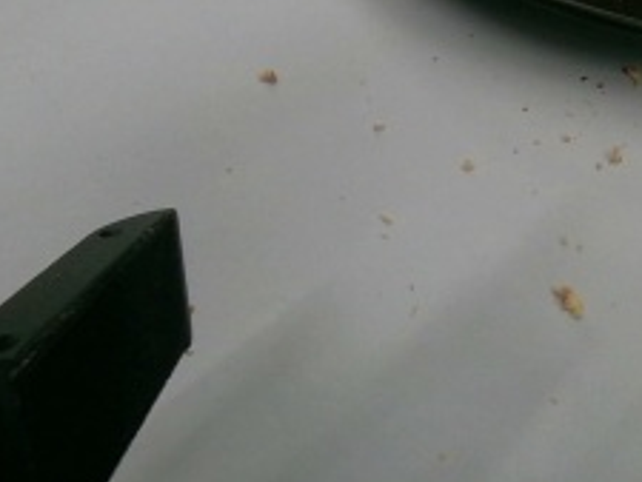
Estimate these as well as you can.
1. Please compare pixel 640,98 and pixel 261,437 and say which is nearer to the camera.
Pixel 261,437
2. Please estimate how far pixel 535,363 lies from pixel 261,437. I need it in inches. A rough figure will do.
About 2 inches
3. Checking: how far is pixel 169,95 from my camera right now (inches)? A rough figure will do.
About 6 inches
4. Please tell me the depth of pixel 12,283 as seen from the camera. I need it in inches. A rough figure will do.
About 5 inches
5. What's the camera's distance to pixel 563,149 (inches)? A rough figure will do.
About 6 inches
